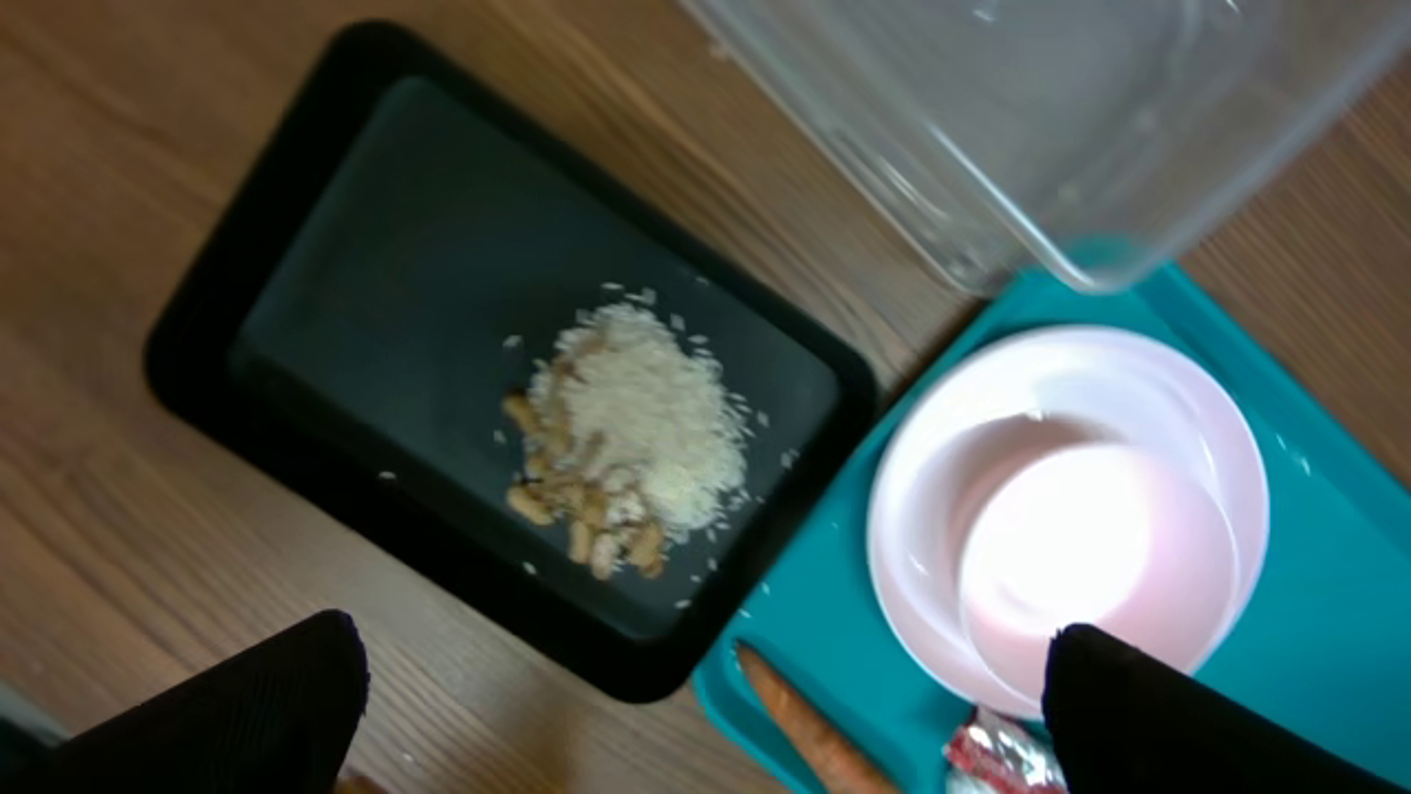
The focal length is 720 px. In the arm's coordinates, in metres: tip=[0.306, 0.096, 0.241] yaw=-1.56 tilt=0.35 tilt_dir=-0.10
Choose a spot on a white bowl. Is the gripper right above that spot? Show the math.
White bowl: pixel (1070, 384)
Spot straight below the gripper: (686, 414)
Error right in the image ≈ 0.178 m
Error up in the image ≈ 0.014 m
Image right, in the arm's axes = (cos(yaw), sin(yaw)) = (cos(-1.56), sin(-1.56)) = (0.011, -1.000)
Image up, in the arm's axes = (-sin(yaw), cos(yaw)) = (1.000, 0.011)
Move = error right × image right + error up × image up = 0.178 × (0.011, -1.000) + 0.014 × (1.000, 0.011) = (0.016, -0.178) m
Goal = tip + move = (0.306, 0.096) + (0.016, -0.178) = (0.322, -0.082) m
Length of the move = √(0.016² + (-0.178)²) = 0.179 m
Lined up (within 0.02 m)? 0.179 ≥ 0.02, so no
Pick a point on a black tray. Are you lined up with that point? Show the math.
Black tray: pixel (424, 234)
Spot straight below the gripper: (686, 414)
Error right in the image ≈ -0.120 m
Error up in the image ≈ 0.081 m
Image right, in the arm's axes = (cos(yaw), sin(yaw)) = (cos(-1.56), sin(-1.56)) = (0.011, -1.000)
Image up, in the arm's axes = (-sin(yaw), cos(yaw)) = (1.000, 0.011)
Move = error right × image right + error up × image up = -0.120 × (0.011, -1.000) + 0.081 × (1.000, 0.011) = (0.080, 0.121) m
Goal = tip + move = (0.306, 0.096) + (0.080, 0.121) = (0.386, 0.217) m
Length of the move = √(0.080² + 0.121²) = 0.145 m
Lined up (within 0.02 m)? 0.145 ≥ 0.02, so no
